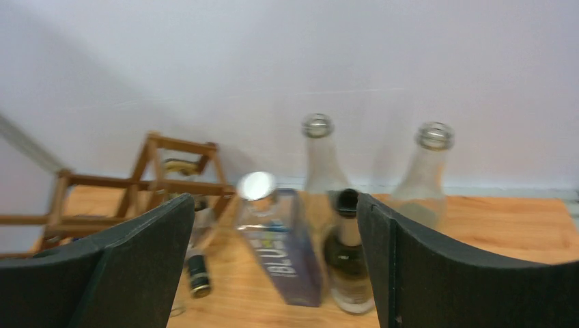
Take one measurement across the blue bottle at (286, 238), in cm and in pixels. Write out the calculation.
Actual size ≈ 6.7 cm
Endpoints: (252, 248), (308, 233)
Apparent size = √((308 − 252)² + (248 − 233)²) = 58 px
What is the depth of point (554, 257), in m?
0.46
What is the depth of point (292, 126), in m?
0.54
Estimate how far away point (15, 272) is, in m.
0.05
